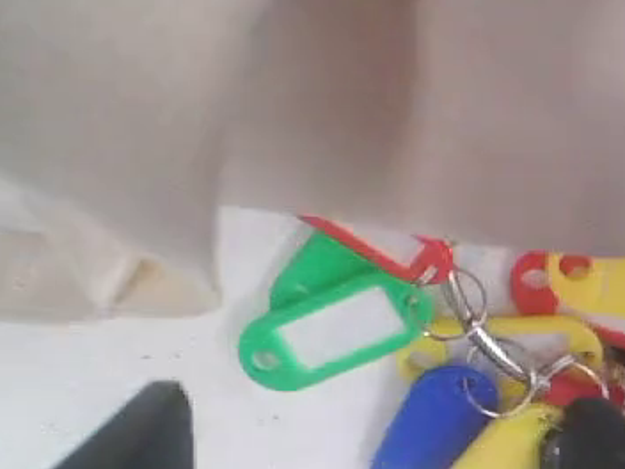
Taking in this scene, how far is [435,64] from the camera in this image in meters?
0.16

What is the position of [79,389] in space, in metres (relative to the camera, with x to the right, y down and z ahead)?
(-0.056, 0.038, 0.218)

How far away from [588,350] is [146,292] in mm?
101

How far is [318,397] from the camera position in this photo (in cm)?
21.3

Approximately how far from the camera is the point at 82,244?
0.634ft

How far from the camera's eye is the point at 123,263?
0.648ft

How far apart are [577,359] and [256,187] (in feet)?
0.27

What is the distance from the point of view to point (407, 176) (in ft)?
0.57

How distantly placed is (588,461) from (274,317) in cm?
11.0

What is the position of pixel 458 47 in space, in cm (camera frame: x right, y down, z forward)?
(2.7, -3.5, 16.2)

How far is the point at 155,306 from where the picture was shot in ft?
0.67

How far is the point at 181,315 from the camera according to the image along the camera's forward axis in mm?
205

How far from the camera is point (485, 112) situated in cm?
16.7

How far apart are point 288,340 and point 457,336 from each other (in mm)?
39

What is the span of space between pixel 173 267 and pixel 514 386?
8.2 centimetres

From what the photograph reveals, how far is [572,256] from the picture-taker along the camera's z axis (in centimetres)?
18.1

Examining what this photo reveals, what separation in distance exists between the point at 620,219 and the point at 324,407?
0.279 feet

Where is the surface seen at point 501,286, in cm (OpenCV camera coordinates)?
(4.2, 1.2, 19.1)
